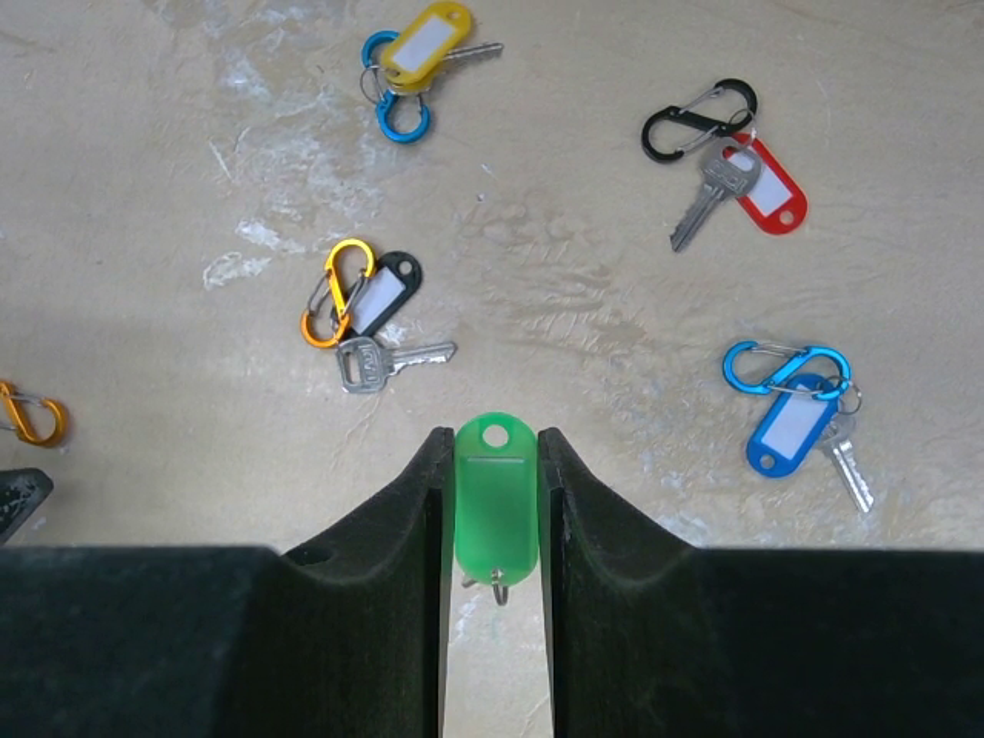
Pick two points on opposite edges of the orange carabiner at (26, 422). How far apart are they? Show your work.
Physical size ≈ 2.1 cm
Opposite edges: (20, 440), (37, 397)
Size in the image = √((37 - 20)² + (440 - 397)²) = 46 px
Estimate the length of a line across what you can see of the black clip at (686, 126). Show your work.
Physical size ≈ 5.2 cm
Opposite edges: (643, 148), (753, 93)
Size in the image = √((753 - 643)² + (148 - 93)²) = 123 px
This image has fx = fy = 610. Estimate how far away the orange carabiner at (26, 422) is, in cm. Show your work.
Distance = focal length · physical size / size in the image = 610 · 2.1 / 46 = 27.8 cm
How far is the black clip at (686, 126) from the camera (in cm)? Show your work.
Distance = focal length · physical size / size in the image = 610 · 5.2 / 123 = 25.8 cm
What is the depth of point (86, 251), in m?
0.281
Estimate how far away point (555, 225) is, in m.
0.265
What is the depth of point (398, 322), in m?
0.271
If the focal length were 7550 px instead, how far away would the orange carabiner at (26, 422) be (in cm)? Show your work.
Distance = focal length · physical size / size in the image = 7550 · 2.1 / 46 = 344.7 cm
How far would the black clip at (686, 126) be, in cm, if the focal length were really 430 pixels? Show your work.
Distance = focal length · physical size / size in the image = 430 · 5.2 / 123 = 18.2 cm
